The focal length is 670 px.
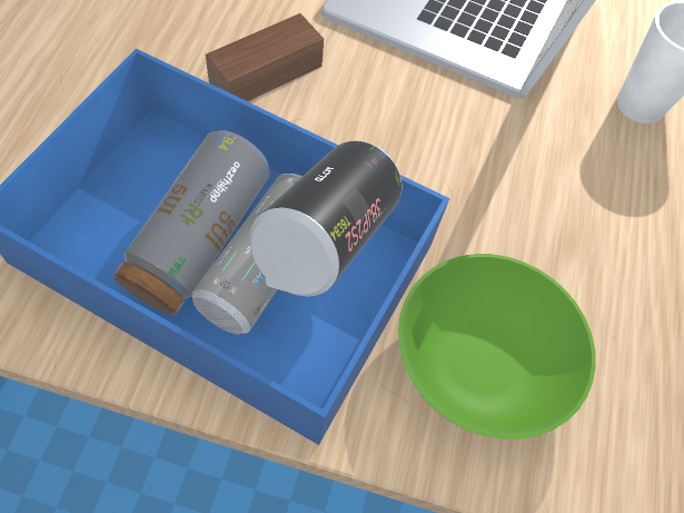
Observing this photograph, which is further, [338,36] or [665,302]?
[338,36]

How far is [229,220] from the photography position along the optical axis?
0.526 meters

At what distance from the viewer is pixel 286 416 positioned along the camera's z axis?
48.3 centimetres

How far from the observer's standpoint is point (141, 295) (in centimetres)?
51.1

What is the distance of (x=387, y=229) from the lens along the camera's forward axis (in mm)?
594

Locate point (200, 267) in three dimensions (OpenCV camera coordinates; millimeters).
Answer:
(-109, 9, 514)

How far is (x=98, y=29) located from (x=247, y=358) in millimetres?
397

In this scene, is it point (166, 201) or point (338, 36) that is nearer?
point (166, 201)

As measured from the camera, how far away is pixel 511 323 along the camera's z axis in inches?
21.93

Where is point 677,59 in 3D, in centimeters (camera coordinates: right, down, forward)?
(29.3, -17.2, 60.1)

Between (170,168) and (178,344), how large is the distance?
7.76 inches

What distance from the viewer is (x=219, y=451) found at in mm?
1079

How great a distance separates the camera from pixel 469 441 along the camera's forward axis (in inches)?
20.16

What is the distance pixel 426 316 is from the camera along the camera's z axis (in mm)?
542

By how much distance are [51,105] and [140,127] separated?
92mm

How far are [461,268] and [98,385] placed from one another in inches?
11.76
